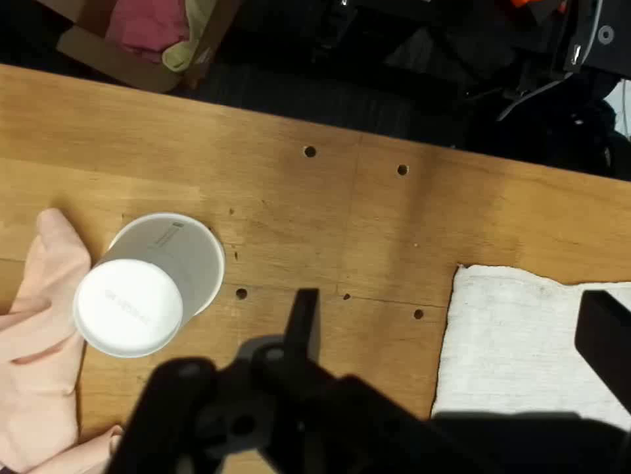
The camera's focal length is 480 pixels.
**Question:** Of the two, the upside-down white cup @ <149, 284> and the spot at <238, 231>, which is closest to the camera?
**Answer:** The upside-down white cup @ <149, 284> is closer to the camera.

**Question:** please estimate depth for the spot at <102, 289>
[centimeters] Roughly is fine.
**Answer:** 30cm, roughly.

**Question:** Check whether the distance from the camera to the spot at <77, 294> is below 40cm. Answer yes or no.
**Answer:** yes

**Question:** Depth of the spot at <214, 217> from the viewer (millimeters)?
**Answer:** It's about 415mm away.

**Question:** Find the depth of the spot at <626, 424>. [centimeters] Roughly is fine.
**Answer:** Around 48cm.

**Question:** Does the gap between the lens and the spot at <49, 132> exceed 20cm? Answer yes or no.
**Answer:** yes

